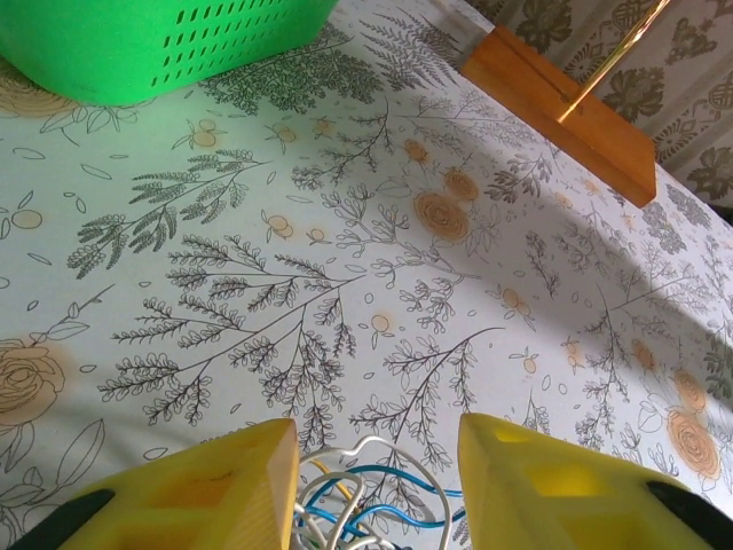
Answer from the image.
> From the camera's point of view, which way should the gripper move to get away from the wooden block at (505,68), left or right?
Left.
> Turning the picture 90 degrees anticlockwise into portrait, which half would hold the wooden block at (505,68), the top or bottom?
Top.
